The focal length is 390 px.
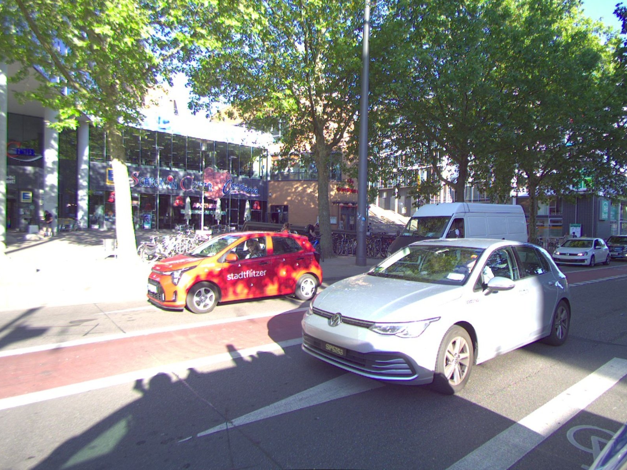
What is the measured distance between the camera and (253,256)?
25.9 ft

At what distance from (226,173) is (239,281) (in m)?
37.7

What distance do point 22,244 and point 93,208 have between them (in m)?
16.6

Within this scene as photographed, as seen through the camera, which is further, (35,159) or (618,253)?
(35,159)

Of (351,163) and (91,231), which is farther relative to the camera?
(91,231)

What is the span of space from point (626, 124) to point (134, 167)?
40.9 m

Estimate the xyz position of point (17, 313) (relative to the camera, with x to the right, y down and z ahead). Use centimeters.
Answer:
(-509, 131, 686)

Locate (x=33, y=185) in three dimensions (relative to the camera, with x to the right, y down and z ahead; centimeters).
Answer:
(-2064, -352, 2930)

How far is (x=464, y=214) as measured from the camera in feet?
39.5

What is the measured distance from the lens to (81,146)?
34563mm

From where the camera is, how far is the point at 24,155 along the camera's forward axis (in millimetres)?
33148

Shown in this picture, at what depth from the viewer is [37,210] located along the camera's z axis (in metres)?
29.4

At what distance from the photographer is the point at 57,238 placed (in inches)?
986

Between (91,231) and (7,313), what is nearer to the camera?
(7,313)

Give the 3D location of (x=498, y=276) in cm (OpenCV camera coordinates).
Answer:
(222, 48, 462)

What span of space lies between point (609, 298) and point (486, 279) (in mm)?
6464

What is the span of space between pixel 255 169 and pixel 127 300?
4098 cm

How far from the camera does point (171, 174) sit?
40.1 m

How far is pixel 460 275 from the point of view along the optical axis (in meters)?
4.17

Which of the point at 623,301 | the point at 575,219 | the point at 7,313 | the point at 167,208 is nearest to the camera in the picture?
the point at 7,313

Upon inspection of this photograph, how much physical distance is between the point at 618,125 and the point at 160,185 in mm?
39672

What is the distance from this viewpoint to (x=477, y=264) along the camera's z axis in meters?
4.26

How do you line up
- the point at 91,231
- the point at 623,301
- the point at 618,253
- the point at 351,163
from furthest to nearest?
the point at 91,231 → the point at 618,253 → the point at 351,163 → the point at 623,301
